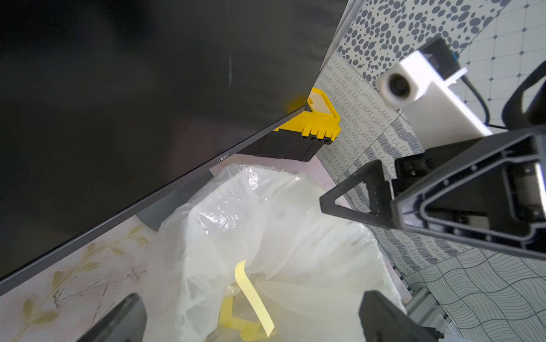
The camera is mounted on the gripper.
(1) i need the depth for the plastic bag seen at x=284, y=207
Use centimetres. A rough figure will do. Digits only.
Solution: 29
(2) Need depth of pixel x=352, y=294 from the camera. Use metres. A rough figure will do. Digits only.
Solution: 0.27
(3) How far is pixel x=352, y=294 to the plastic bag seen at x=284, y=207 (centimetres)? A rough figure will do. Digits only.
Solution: 12
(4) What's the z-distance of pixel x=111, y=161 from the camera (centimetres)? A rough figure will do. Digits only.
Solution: 19
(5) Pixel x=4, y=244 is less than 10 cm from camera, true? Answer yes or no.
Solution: No.
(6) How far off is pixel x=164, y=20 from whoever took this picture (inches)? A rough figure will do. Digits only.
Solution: 6
